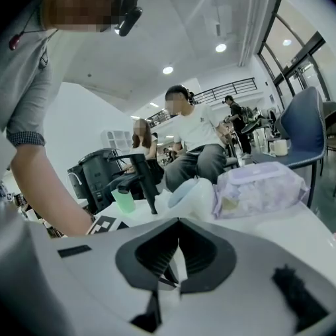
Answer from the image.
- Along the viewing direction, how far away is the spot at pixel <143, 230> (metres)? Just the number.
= 0.079
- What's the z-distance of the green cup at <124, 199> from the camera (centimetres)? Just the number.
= 36.4
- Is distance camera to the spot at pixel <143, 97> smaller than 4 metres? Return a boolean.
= false
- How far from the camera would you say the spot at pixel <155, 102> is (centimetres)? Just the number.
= 639.7
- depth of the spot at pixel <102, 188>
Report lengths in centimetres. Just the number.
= 138.2
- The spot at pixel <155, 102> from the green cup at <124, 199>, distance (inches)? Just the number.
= 303.4
